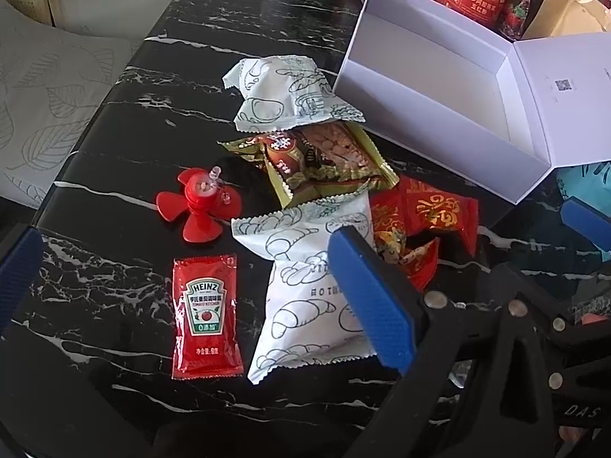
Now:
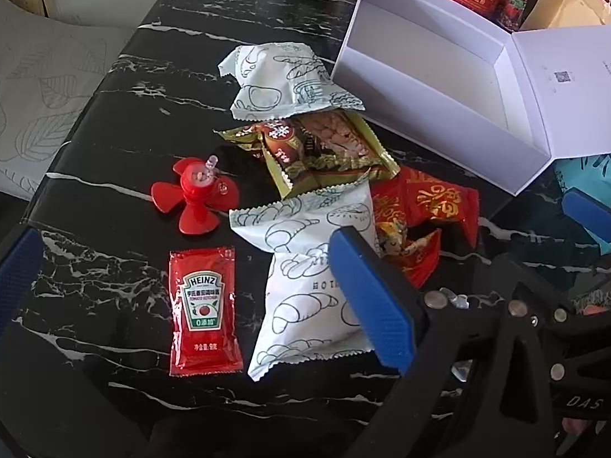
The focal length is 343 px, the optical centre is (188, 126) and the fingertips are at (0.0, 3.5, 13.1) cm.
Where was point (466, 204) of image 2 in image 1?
[466, 214]
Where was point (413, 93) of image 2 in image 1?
[414, 104]
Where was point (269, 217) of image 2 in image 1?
[270, 226]
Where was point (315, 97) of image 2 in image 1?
[316, 110]
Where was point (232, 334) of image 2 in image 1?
[233, 339]
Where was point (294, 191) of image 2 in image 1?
[295, 200]
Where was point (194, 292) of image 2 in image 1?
[197, 298]
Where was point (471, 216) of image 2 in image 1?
[470, 225]
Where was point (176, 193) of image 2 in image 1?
[180, 203]
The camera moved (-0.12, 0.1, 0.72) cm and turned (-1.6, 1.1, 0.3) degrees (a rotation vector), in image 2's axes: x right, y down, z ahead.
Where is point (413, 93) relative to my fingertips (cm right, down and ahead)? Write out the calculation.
Same point in image 1: (414, 104)
Lens distortion: too large to triangulate
Estimated depth ≈ 23.7 cm
Right of the camera ≈ 18.5 cm
Down from the camera ≈ -2.8 cm
Offset = (right, down, depth) - fingertips = (18.5, -2.8, 23.7) - (0.0, 3.5, 13.1) = (18.5, -6.3, 10.6) cm
Is that point where the fingertips would close? no
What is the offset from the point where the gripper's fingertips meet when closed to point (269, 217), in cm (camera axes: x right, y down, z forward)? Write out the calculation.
Same point in image 1: (270, 226)
Lens distortion: small
Without the rotation = (270, 226) rotated by (1.6, -1.1, -0.3) degrees = (263, 215)
Shift in x = 263 - 269 = -6 px, too small to triangulate
Estimated depth ≈ 17.3 cm
Right of the camera ≈ 4.3 cm
Down from the camera ≈ 4.8 cm
Offset = (right, down, depth) - fingertips = (4.3, 4.8, 17.3) - (0.0, 3.5, 13.1) = (4.3, 1.3, 4.2) cm
Is that point where the fingertips would close? no
